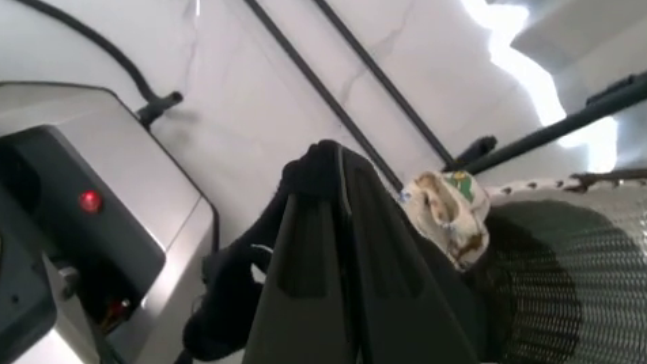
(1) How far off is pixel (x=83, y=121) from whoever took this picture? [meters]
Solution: 0.59
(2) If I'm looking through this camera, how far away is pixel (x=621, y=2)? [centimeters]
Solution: 94
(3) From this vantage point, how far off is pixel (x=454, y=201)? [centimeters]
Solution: 43
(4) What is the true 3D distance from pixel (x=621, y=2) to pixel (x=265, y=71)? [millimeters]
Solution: 757
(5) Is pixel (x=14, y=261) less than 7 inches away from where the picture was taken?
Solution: No
